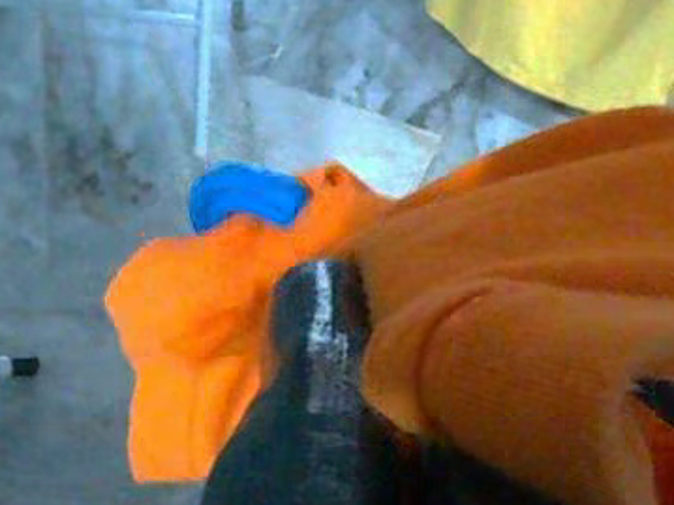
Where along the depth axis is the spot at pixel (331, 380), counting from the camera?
6.4 centimeters
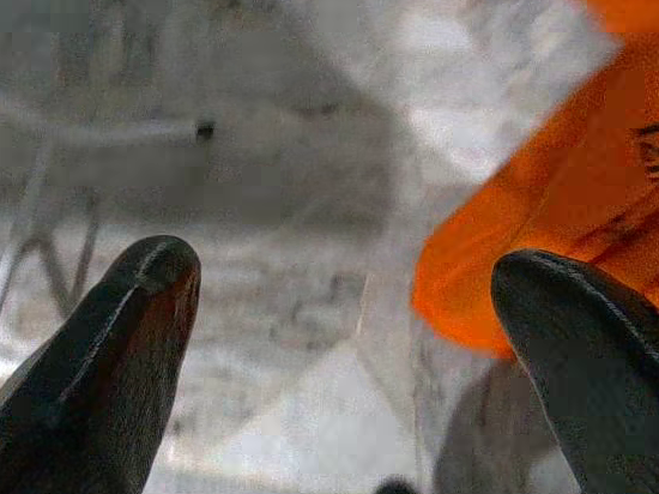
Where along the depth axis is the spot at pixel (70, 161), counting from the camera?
82.8 centimeters
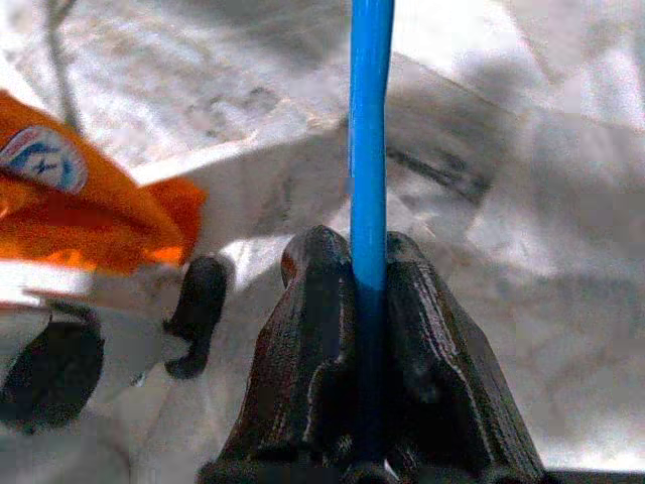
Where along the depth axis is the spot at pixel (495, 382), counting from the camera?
5.9 centimeters
